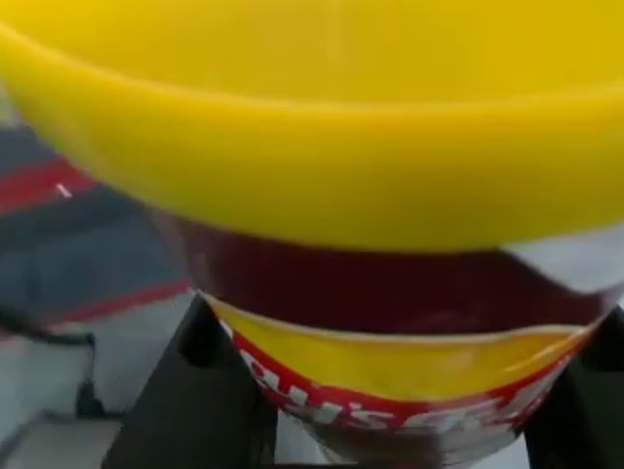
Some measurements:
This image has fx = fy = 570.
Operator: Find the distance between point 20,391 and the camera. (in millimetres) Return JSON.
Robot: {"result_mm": 1043}
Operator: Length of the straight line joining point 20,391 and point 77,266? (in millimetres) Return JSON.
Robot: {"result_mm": 251}
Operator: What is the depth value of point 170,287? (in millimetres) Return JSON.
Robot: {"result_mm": 992}
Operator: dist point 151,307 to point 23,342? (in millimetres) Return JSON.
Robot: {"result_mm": 234}
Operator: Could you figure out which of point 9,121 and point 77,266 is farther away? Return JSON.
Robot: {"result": "point 77,266"}
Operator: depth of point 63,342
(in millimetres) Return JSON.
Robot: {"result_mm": 1052}
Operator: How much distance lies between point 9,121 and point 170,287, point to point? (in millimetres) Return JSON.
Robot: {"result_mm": 437}
